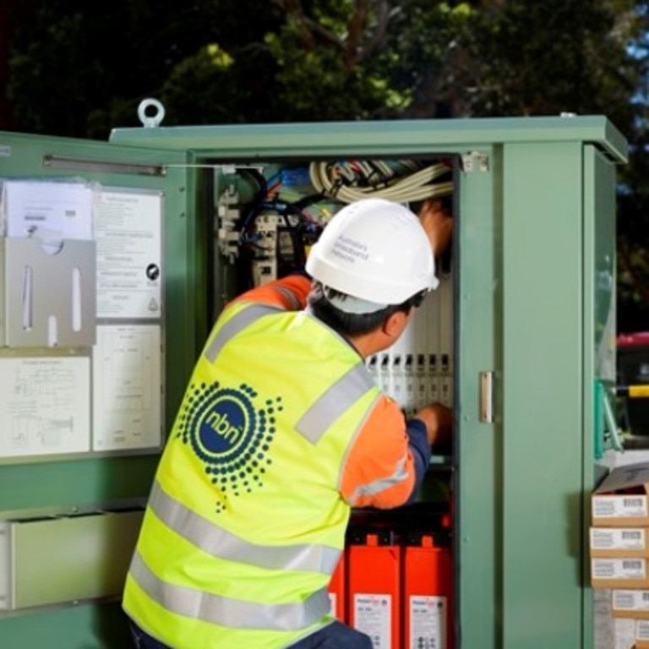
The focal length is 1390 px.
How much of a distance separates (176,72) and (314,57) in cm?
150

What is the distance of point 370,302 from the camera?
340 cm

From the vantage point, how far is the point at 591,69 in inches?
593

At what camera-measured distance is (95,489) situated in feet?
13.3

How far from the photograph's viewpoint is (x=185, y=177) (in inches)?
164

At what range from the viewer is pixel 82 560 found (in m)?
3.98

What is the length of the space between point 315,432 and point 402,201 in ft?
4.10

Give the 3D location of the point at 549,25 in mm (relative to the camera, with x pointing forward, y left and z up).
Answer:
(14789, -2403, 3188)

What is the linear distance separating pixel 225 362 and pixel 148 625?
2.19 feet

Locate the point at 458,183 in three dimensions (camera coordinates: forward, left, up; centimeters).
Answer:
(406, -39, 41)

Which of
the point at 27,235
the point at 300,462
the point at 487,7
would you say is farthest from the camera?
the point at 487,7

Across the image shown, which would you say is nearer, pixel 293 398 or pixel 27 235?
pixel 293 398

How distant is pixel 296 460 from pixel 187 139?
1312 mm

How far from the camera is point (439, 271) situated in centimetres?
430

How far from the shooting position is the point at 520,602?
13.4 feet

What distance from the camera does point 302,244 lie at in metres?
4.36

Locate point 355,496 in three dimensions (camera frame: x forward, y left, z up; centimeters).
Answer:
(336, -7, -42)

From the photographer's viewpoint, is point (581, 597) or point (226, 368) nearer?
point (226, 368)

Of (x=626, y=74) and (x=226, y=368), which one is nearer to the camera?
(x=226, y=368)

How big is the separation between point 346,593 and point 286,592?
1067mm

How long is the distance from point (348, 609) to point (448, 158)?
4.62 feet

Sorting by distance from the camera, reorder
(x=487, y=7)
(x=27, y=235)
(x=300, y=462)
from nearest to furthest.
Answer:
1. (x=300, y=462)
2. (x=27, y=235)
3. (x=487, y=7)

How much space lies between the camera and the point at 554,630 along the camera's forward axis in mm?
4059
